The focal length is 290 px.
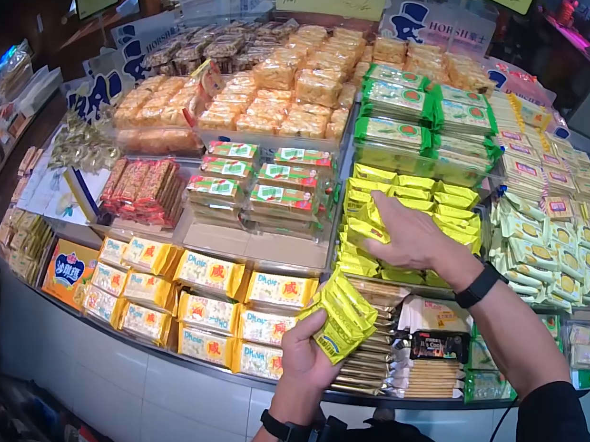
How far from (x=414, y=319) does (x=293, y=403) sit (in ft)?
0.899

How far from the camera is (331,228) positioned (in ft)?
1.740

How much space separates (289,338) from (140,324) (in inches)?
14.87

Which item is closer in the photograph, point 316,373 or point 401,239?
point 316,373

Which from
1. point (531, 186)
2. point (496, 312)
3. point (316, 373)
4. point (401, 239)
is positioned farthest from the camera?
point (531, 186)

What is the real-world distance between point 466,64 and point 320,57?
0.368 meters

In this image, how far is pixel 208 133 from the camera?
0.547 m

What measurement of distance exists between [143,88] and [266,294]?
2.011 feet

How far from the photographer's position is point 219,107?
55.2 centimetres

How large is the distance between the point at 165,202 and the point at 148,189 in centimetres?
5.2

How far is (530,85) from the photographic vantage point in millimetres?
1011

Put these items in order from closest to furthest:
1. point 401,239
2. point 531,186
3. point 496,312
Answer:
point 496,312 < point 401,239 < point 531,186

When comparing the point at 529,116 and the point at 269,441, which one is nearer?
the point at 269,441

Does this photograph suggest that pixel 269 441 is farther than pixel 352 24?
No

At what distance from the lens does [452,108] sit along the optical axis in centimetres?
46.1

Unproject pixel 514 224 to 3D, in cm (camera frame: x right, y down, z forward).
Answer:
(37.8, -0.2, 40.9)

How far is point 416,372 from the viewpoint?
0.448 metres

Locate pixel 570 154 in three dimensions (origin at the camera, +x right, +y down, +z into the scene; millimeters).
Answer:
(857, -257, 617)

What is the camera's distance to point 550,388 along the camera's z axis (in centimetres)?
18.2

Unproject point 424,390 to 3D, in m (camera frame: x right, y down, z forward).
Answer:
(0.219, 0.310, 0.429)

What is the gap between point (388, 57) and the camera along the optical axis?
2.103 ft

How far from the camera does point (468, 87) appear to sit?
1.774ft

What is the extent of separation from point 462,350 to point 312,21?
85.6 cm
